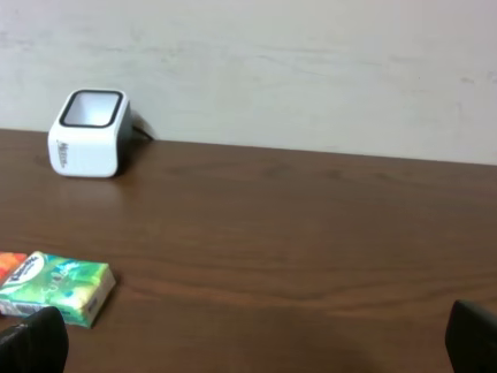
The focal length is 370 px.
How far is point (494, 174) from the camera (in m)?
0.553
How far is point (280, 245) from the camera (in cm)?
38.9
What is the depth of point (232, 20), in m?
0.502
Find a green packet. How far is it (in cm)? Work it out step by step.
Location: (65, 283)
Opposite edges: (6, 280), (106, 296)
Apparent span = sqrt((106 - 6)**2 + (296 - 280)**2) = 101 px
Real span ~ 7.6 cm
Distance = focal length * real span / apparent span = 370 * 7.6 / 101 = 27.8 cm
